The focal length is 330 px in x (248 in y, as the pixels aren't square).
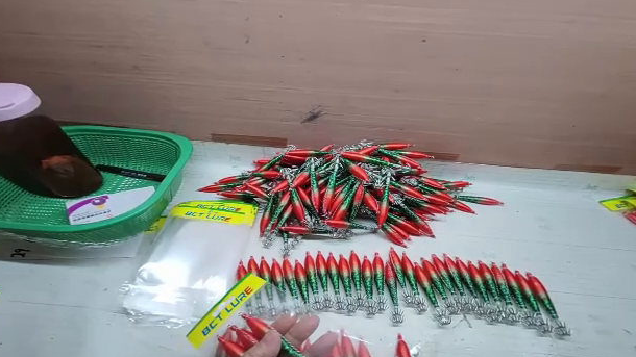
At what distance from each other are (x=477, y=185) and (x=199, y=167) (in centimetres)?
46.9

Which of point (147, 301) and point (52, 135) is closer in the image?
point (147, 301)

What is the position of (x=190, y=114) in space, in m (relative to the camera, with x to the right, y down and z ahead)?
(-0.192, -0.125, 0.515)

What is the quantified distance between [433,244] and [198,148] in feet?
1.422

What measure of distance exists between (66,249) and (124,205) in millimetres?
107

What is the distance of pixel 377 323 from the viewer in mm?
342

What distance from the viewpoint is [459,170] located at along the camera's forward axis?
1.908ft

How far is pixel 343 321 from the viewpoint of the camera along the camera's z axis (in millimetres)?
343

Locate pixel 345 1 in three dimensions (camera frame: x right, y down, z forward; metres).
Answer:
(0.027, -0.237, 0.382)

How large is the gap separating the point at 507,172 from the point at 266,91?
0.436 metres

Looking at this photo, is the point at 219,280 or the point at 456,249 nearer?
the point at 219,280

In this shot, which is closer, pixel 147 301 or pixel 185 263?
pixel 147 301

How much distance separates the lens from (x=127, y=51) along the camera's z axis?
444 mm

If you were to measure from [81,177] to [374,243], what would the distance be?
460 mm

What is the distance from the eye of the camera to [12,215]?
453 millimetres

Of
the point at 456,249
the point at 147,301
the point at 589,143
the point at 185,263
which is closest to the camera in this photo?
the point at 147,301

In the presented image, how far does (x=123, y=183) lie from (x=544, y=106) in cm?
63.1

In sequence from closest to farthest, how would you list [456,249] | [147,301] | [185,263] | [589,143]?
[147,301], [185,263], [456,249], [589,143]

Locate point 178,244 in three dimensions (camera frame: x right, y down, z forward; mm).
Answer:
(-185, 115, 416)

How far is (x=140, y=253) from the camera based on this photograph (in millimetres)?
413

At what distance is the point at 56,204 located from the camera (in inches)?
19.51

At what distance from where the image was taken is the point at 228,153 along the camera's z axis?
58.2cm

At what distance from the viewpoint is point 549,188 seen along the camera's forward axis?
57.3cm
